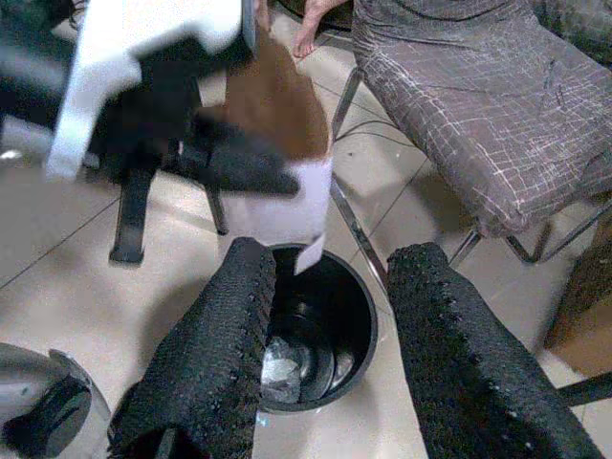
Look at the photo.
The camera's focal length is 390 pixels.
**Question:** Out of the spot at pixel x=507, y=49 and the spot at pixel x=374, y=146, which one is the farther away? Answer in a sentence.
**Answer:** The more distant is the spot at pixel x=374, y=146.

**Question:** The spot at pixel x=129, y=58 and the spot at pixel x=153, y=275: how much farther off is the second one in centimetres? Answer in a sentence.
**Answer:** My estimate is 72.5 centimetres.

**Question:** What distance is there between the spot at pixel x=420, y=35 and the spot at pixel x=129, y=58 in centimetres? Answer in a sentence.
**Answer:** I'd say 67.7 centimetres.

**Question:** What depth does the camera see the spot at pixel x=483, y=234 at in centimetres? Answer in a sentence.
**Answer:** It's 52.9 centimetres away.

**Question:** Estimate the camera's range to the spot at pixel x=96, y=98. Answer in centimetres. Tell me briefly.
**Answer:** 13.2 centimetres from the camera.

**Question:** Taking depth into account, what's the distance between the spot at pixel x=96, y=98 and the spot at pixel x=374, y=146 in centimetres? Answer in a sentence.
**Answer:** They're about 101.7 centimetres apart.

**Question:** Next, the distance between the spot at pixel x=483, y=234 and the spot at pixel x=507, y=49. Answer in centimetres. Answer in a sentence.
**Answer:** They're about 38.3 centimetres apart.

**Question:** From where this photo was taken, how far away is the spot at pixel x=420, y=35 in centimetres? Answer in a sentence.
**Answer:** The depth is 68.3 centimetres.

